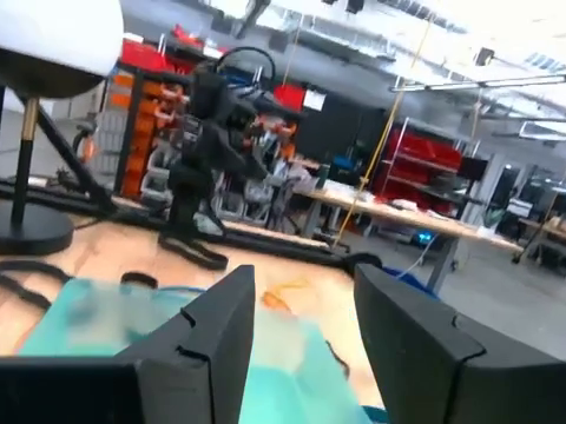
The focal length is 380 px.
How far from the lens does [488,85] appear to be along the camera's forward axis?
4996 mm

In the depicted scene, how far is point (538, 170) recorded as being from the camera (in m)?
5.20

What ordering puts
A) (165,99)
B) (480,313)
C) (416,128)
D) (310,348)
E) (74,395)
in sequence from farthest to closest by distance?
(416,128) > (480,313) > (165,99) > (310,348) > (74,395)

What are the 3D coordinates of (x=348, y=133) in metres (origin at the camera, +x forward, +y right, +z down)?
(3.981, 0.665, -0.805)

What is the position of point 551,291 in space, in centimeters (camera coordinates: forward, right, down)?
(482.5, 329.5, 98.1)

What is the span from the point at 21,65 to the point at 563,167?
6190 mm

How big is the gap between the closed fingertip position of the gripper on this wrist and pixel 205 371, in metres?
0.06

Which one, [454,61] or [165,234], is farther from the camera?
[454,61]

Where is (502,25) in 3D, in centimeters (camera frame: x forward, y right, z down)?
(430.4, 240.9, -205.4)

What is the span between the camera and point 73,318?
1.176 feet

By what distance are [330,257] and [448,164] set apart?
4.06 meters

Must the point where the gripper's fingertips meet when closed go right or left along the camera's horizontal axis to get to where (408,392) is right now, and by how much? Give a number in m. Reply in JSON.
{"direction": "right", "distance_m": 0.019}

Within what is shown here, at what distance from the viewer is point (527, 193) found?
523.6 cm

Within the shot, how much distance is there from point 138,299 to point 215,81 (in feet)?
1.27

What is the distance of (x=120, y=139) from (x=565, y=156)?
17.836ft

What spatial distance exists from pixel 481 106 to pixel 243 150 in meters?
5.37

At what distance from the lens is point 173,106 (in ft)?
8.45

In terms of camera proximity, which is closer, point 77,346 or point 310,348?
point 77,346

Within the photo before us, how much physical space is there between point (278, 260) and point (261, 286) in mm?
151

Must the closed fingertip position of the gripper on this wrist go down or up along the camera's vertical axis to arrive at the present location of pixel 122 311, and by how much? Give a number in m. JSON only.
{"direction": "down", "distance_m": 0.080}

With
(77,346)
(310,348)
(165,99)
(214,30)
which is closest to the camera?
(77,346)

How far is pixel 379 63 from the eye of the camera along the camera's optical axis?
483.1cm

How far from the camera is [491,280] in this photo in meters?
4.50

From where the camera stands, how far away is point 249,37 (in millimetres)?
4805

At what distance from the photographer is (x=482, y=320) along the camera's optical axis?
10.377 feet

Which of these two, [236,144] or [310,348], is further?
[236,144]

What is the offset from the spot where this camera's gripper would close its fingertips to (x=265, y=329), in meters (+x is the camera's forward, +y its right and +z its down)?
(0.304, -0.025, 0.108)
